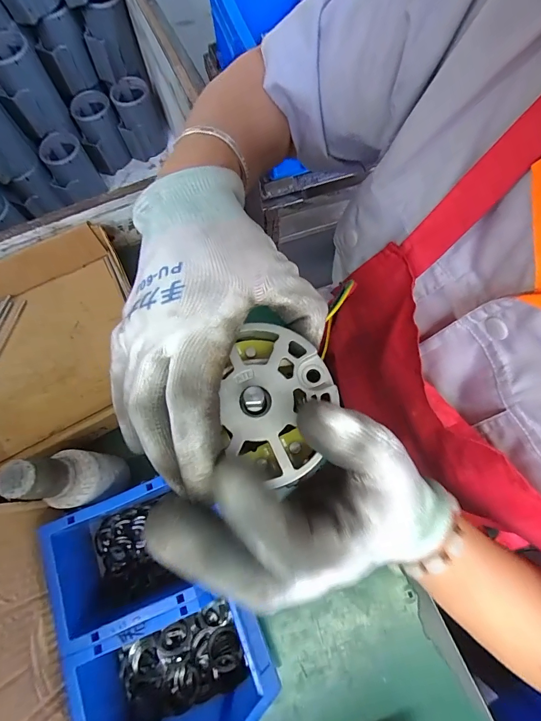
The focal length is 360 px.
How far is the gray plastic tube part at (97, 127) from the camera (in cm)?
79.4
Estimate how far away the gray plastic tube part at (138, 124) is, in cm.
80.3
